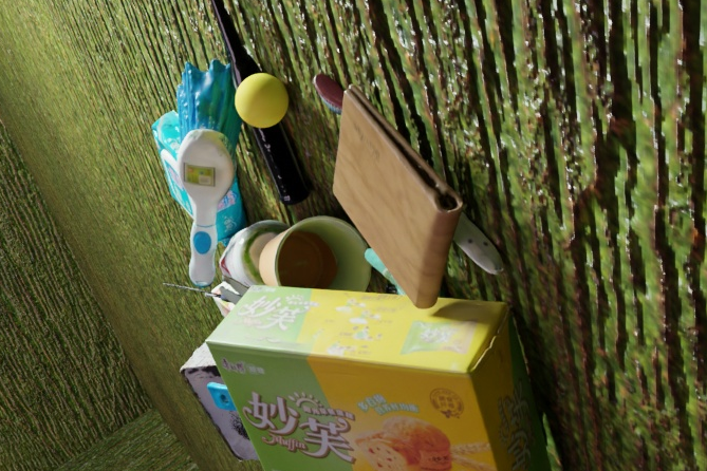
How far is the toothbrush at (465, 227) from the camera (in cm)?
61.4
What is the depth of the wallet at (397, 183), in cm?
60.4
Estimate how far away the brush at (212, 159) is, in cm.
89.5
